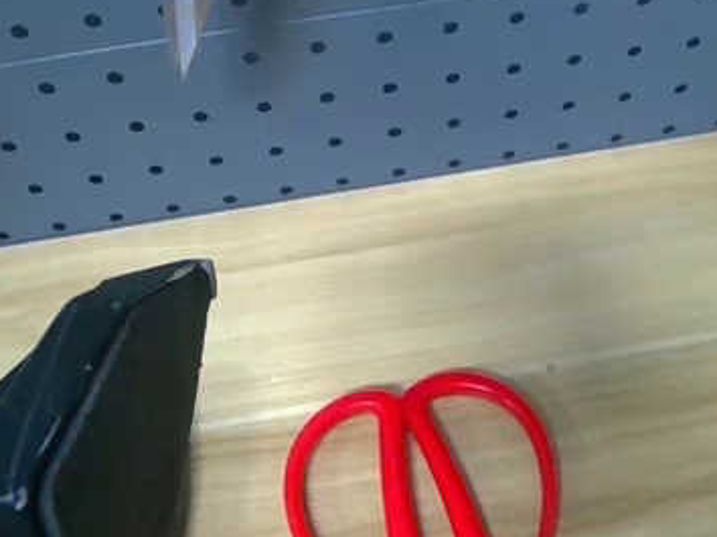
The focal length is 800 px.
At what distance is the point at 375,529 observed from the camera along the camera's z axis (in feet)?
0.89

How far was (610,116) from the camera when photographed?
1.118 feet

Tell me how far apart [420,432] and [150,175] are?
0.16 m

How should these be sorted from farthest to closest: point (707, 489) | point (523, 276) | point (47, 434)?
point (523, 276)
point (707, 489)
point (47, 434)

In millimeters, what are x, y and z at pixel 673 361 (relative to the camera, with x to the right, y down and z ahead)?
(118, 35, 292)

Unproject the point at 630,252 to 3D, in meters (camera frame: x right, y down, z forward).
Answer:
(0.114, -0.007, 0.326)

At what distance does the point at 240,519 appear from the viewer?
278 millimetres

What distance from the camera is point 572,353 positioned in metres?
0.30

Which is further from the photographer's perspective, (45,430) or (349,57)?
(349,57)

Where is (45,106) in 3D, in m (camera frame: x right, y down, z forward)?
(-0.117, -0.061, 0.303)

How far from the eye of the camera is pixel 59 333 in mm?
77

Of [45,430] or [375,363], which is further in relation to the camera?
[375,363]

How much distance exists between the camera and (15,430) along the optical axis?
0.222 ft

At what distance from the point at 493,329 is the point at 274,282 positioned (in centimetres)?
9.3

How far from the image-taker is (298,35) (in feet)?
0.94

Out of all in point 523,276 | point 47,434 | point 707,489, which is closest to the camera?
point 47,434

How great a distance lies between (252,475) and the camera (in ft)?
0.94

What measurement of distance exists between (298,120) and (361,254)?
0.206 feet

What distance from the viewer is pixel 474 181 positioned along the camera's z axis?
0.36 m

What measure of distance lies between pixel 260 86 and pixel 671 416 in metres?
0.20

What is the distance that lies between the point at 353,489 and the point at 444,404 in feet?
0.15

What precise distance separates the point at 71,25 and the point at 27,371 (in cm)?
23.4

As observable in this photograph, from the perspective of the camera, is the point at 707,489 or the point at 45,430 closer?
the point at 45,430
